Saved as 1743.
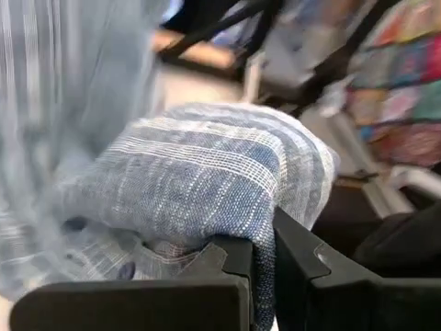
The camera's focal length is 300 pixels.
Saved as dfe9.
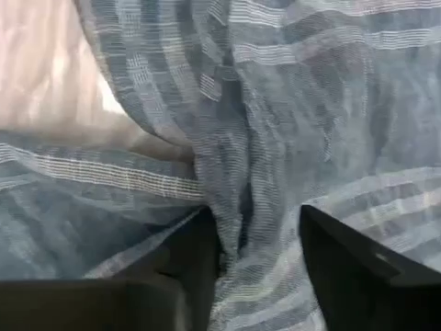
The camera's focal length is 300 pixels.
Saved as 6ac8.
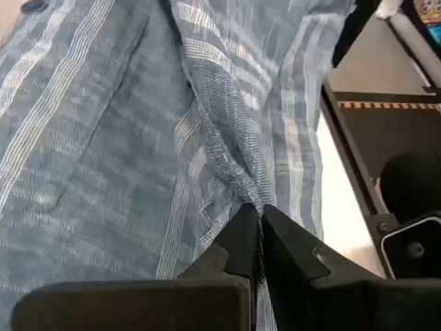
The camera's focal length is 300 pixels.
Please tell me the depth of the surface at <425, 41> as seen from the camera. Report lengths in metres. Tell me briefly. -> The depth of the surface at <425, 41> is 1.92 m.
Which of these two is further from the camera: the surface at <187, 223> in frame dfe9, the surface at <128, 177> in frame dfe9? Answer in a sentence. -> Between the surface at <128, 177> in frame dfe9 and the surface at <187, 223> in frame dfe9, the one that lies farther from the camera is the surface at <128, 177> in frame dfe9.
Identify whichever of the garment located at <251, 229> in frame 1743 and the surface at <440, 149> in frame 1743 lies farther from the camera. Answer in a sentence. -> Comparing the surface at <440, 149> in frame 1743 and the garment located at <251, 229> in frame 1743, the more distant object is the surface at <440, 149> in frame 1743.
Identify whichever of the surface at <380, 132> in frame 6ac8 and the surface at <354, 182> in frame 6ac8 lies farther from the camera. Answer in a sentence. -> Seen from the camera, of the surface at <380, 132> in frame 6ac8 and the surface at <354, 182> in frame 6ac8 the further one is the surface at <380, 132> in frame 6ac8.
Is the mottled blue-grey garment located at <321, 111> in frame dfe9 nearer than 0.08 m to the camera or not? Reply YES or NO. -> NO.
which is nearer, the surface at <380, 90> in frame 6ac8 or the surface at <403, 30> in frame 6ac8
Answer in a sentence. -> Of the two, the surface at <380, 90> in frame 6ac8 and the surface at <403, 30> in frame 6ac8, the one nearest the camera is the surface at <380, 90> in frame 6ac8.
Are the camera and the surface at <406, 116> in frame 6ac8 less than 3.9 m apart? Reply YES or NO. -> YES.
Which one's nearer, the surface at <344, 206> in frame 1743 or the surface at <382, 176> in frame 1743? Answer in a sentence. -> Of the surface at <382, 176> in frame 1743 and the surface at <344, 206> in frame 1743, the one nearer the lens is the surface at <344, 206> in frame 1743.
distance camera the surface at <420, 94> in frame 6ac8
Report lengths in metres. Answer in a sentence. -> From where the picture was taken, the surface at <420, 94> in frame 6ac8 is about 1.75 m away.
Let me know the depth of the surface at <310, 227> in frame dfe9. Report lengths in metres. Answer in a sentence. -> The distance between the lens and the surface at <310, 227> in frame dfe9 is 0.09 m.
